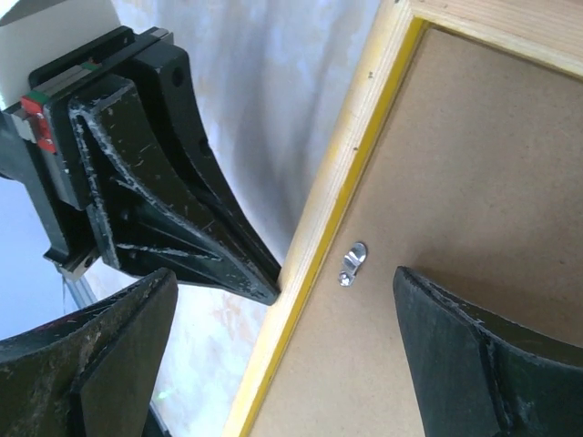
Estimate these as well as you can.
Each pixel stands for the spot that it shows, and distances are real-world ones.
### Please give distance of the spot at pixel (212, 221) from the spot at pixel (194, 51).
Roughly 5.5 in in a straight line.

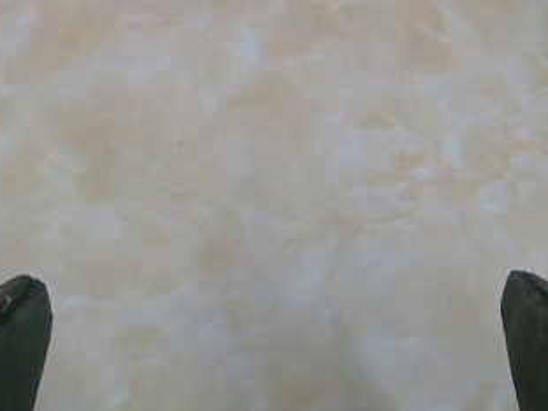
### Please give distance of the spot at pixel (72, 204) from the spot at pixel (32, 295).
Roughly 4.1 in in a straight line.

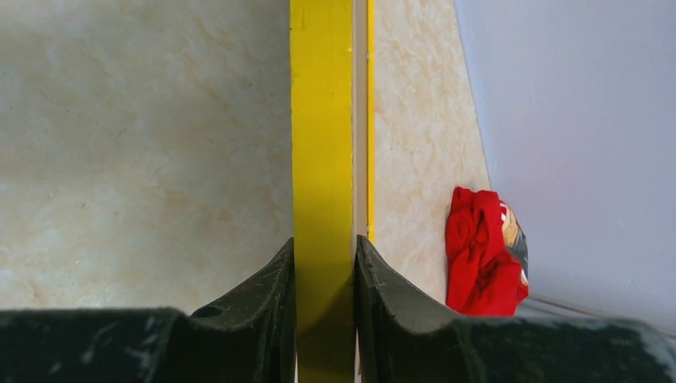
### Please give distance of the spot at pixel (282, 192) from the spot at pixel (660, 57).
Roughly 20.6 in in a straight line.

